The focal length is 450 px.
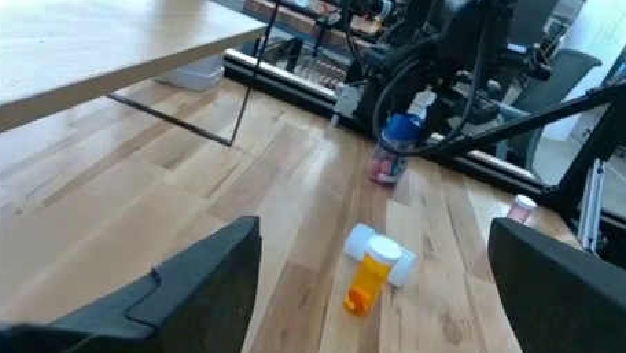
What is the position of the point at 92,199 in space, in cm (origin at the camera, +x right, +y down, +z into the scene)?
(-17.4, 1.8, 36.5)

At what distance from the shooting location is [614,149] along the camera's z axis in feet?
2.20

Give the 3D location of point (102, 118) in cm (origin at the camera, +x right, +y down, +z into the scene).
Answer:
(-22.2, -6.1, 48.3)

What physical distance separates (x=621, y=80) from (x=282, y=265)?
0.60 metres

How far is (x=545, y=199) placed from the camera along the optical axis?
0.73m

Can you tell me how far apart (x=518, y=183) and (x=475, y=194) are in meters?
0.12

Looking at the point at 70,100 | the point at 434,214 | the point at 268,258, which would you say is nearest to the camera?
the point at 70,100

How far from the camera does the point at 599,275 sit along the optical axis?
71 mm

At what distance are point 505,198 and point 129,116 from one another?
1.858 ft

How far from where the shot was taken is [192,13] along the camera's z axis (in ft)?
1.25

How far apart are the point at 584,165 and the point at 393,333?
0.54 m

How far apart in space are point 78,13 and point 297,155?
33.1 centimetres

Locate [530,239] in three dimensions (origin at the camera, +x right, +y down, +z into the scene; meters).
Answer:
(0.044, 0.013, 0.088)

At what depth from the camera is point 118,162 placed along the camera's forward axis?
1.385ft

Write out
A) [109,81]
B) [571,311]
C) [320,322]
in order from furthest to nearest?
[320,322], [109,81], [571,311]

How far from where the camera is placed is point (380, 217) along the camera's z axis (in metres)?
0.51

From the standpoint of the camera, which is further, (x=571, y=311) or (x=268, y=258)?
(x=268, y=258)

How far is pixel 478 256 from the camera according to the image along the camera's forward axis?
50.5 cm

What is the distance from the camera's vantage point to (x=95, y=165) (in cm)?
40.5

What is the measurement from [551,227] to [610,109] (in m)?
0.21

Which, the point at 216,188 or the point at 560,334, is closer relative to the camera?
the point at 560,334

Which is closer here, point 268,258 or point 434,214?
point 268,258

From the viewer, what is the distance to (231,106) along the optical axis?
2.092ft
